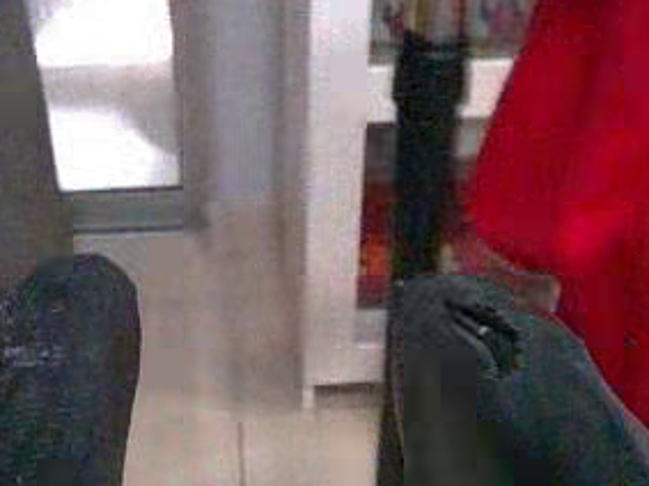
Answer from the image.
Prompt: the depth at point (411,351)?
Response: 8.9 cm or so.

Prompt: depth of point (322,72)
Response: Close to 98.3 cm.

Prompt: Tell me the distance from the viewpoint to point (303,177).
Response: Roughly 110.5 cm.

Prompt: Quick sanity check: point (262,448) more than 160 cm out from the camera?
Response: nope

